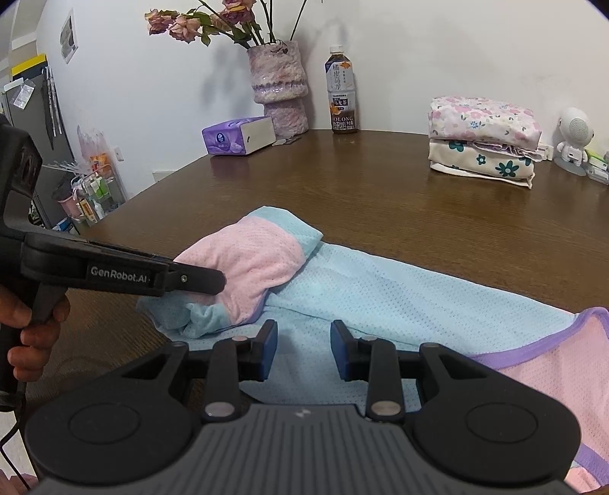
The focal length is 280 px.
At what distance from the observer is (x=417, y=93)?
523 mm

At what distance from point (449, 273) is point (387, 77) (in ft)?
1.75

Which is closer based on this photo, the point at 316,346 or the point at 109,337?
the point at 316,346

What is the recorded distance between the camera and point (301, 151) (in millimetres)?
531

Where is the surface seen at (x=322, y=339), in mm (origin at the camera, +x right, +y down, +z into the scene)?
(11, 52, 174)

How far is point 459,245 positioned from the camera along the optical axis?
0.783ft

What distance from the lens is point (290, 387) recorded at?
139 mm

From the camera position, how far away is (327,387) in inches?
5.37

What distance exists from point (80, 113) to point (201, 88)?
1.47 metres

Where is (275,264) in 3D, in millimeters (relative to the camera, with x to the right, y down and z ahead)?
(-22, 5, 212)

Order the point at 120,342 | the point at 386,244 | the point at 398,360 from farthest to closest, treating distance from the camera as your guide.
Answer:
the point at 386,244 > the point at 120,342 > the point at 398,360

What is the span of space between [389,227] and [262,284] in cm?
14.6

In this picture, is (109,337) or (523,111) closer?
(109,337)

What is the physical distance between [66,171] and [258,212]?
7.645 feet

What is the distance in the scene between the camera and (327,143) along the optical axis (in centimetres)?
55.5

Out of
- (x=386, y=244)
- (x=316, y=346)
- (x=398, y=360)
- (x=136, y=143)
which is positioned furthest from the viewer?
(x=136, y=143)

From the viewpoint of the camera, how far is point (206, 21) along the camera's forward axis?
1.501ft

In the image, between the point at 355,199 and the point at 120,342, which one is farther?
the point at 355,199

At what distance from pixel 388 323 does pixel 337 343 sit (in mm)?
77

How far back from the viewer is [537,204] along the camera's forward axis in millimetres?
276

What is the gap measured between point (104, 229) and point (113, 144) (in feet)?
4.50

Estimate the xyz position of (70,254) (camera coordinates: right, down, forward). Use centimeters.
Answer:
(-10.8, -0.1, 9.9)

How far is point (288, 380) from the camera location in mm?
145
